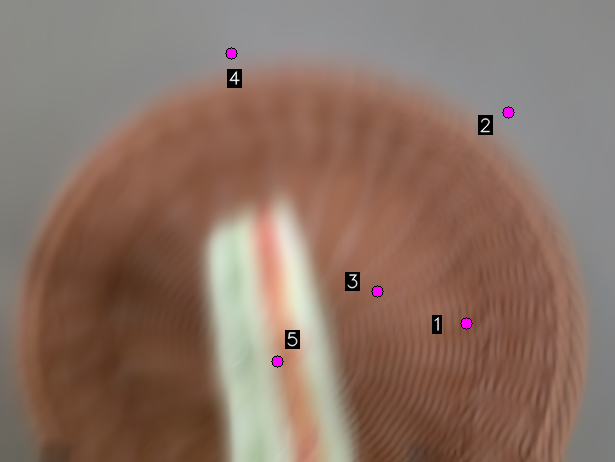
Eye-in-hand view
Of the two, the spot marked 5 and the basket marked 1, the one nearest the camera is the spot marked 5.
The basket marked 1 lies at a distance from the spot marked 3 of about 5 cm.
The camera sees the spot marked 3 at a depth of 32 cm.
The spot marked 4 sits 33 cm from the camera.
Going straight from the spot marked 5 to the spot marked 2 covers 20 cm.
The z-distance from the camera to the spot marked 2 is 33 cm.
